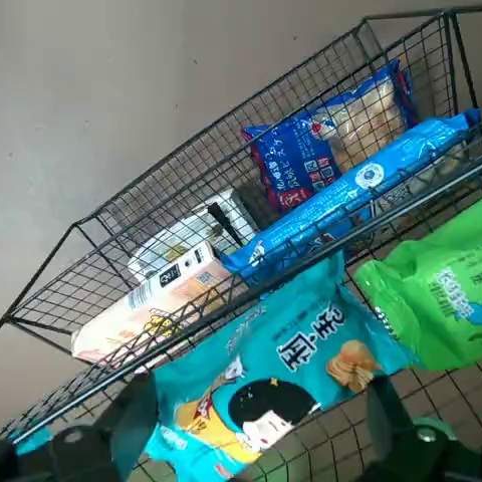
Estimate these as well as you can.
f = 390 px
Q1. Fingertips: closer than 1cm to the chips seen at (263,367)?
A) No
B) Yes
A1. A) No

